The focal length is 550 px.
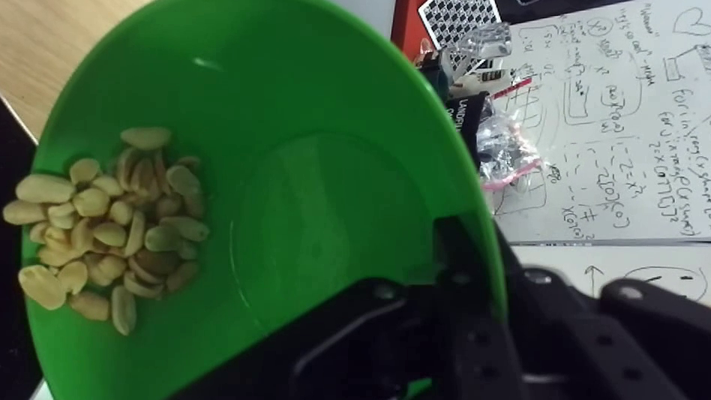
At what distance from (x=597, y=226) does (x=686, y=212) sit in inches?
8.00

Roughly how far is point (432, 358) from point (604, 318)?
39 millimetres

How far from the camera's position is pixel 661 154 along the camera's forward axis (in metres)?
1.41

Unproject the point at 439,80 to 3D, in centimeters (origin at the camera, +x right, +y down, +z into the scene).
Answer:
(22.1, -31.2, 142.7)

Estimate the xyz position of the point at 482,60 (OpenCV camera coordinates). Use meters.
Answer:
(0.348, -0.382, 1.490)

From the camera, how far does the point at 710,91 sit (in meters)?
1.42

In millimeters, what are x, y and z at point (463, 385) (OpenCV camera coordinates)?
(17, 28, 84)

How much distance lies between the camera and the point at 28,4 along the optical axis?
0.31 meters

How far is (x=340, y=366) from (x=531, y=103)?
164.4 centimetres

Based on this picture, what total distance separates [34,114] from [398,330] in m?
0.27

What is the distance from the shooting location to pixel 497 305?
11.0 centimetres

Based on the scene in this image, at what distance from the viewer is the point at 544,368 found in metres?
0.11

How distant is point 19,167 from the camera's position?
0.24 meters

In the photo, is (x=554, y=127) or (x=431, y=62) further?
(x=554, y=127)

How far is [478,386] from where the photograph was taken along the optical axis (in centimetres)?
8.4

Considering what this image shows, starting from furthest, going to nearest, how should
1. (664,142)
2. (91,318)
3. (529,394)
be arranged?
(664,142) → (91,318) → (529,394)

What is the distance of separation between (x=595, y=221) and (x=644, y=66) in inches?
19.71

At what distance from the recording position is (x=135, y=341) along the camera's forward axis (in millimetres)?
211

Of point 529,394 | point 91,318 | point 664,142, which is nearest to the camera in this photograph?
point 529,394

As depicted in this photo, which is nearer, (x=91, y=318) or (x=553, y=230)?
(x=91, y=318)

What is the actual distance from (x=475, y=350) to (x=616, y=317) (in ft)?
0.14

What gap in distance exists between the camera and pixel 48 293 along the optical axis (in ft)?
0.63

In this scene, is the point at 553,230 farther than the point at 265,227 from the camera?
Yes
